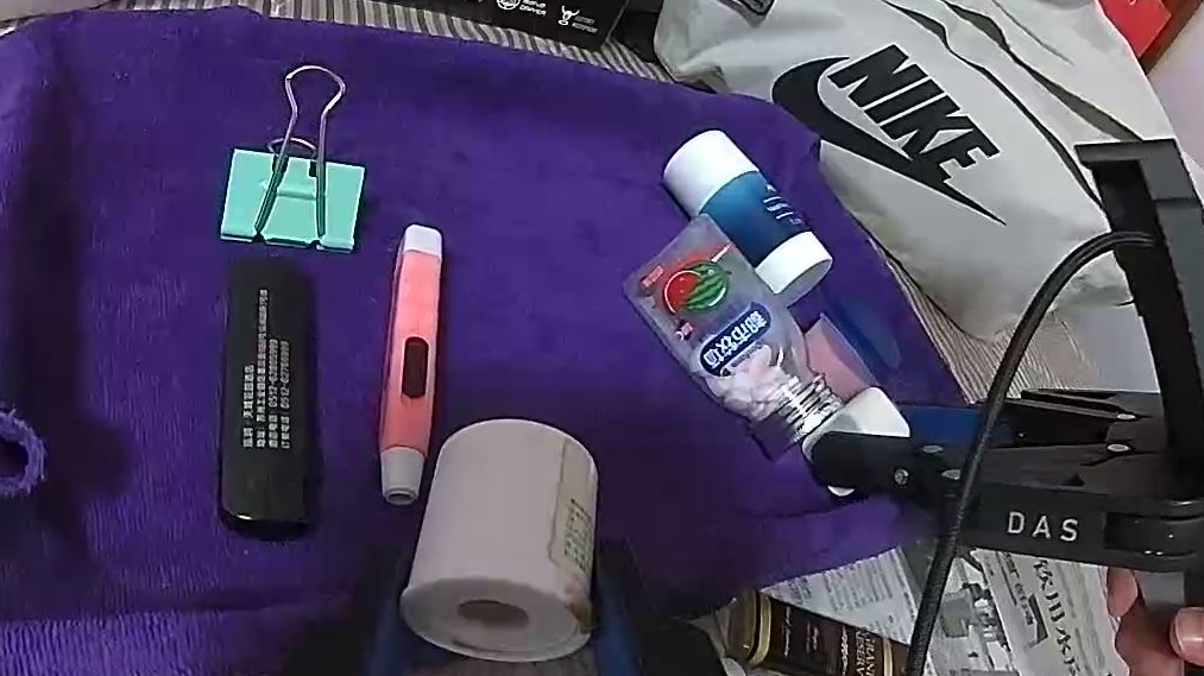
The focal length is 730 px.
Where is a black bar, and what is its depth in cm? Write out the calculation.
Position in the image: (268, 414)
Edge pixels: (221, 398), (313, 398)
Span in the image = 313 − 221 = 92 px
True span ≈ 2.3 cm
Depth = focal length × true span / span in the image = 730 × 2.3 / 92 = 18.2 cm
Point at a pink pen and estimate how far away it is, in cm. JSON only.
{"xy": [410, 360], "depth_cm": 18.7}
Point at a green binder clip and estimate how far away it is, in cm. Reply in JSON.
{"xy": [295, 200], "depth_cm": 20.8}
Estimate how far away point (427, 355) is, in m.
0.19
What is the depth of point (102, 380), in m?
0.17
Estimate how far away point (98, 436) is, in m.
0.16
